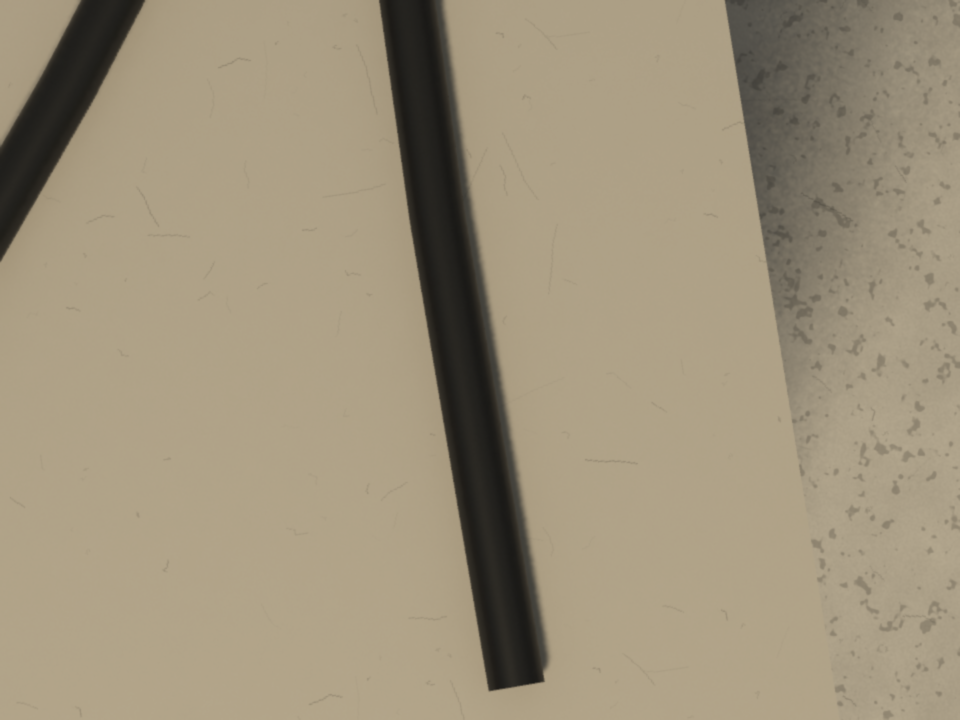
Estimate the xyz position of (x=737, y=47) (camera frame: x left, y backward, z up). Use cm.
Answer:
(-7.5, -93.5, 9.1)

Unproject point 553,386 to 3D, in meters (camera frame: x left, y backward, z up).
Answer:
(-0.008, -0.363, -0.003)

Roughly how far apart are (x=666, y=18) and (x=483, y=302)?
3.9 centimetres

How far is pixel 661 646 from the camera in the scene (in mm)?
360

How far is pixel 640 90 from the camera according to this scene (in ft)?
1.204

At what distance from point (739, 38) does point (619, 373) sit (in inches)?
22.94

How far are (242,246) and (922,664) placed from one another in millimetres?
581

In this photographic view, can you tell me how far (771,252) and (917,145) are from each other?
5.3cm

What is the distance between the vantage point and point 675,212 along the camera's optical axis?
366mm

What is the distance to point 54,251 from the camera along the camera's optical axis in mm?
365

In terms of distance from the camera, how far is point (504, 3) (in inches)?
14.49

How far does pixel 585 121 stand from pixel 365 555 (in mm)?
55

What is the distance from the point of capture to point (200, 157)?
0.366 meters

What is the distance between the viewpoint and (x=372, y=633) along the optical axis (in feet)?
1.182

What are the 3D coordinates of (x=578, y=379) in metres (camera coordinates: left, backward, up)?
(-0.011, -0.363, -0.002)

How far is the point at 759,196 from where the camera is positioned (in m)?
0.930

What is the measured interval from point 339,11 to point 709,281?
0.052 meters

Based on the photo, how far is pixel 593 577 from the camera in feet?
1.185
